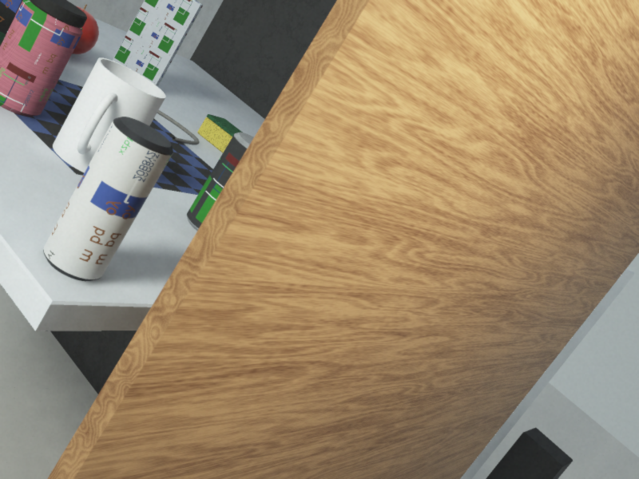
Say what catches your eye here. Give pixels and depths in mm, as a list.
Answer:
- box [156,36]: 1367 mm
- can [107,199]: 591 mm

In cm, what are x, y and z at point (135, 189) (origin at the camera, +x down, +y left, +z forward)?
(-4.0, 14.6, 59.5)

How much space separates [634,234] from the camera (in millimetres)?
1267

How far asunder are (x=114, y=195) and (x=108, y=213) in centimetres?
1.6

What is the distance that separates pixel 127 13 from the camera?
4.530 meters

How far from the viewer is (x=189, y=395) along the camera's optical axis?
1.841ft

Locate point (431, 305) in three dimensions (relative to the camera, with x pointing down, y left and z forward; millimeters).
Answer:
(71, -120, 800)

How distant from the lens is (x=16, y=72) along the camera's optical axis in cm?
85.3

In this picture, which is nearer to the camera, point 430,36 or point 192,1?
point 430,36

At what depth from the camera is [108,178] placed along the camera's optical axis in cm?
58.6

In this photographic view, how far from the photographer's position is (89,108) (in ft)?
2.693

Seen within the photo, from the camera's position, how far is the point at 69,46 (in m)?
0.867

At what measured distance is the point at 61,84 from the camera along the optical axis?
1.097 meters

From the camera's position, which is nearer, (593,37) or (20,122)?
(593,37)

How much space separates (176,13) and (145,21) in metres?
0.057

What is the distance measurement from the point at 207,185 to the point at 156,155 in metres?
0.292

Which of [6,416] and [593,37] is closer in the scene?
[593,37]

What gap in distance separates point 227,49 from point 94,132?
1.190 m
